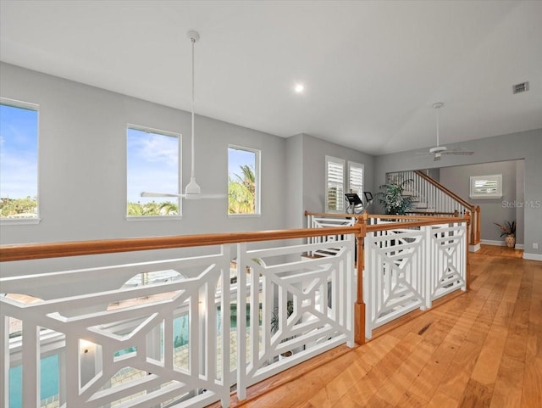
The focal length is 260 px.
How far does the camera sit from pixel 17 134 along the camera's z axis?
3203mm

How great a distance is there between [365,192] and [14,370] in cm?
757

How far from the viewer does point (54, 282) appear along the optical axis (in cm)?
103

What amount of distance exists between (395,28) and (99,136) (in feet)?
14.1

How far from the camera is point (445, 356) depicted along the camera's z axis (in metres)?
1.97

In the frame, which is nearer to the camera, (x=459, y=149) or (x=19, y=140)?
(x=19, y=140)

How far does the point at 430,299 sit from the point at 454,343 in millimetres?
804

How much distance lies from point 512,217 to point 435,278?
6.87 metres

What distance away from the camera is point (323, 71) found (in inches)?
156

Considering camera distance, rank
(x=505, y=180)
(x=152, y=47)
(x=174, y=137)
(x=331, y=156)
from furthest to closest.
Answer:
(x=505, y=180), (x=331, y=156), (x=174, y=137), (x=152, y=47)

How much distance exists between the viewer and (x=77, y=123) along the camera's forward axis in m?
3.48

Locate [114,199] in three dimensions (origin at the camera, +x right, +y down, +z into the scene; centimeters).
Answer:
(-230, -6, 376)

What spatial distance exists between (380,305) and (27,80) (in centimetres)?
479

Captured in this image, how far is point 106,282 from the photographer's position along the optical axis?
11.9ft

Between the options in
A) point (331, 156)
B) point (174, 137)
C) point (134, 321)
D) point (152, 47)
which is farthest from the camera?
point (331, 156)

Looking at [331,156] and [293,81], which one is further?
[331,156]

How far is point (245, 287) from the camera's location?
4.96 feet

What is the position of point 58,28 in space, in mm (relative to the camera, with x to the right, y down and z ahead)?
(-2243, -1846, 2697)

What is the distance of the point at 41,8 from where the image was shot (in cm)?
251

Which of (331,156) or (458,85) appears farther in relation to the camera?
(331,156)

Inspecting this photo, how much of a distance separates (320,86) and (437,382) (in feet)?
13.5

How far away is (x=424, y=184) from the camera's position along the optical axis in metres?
7.94

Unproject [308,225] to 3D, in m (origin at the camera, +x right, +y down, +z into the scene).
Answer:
(0.84, 0.47, 5.69)
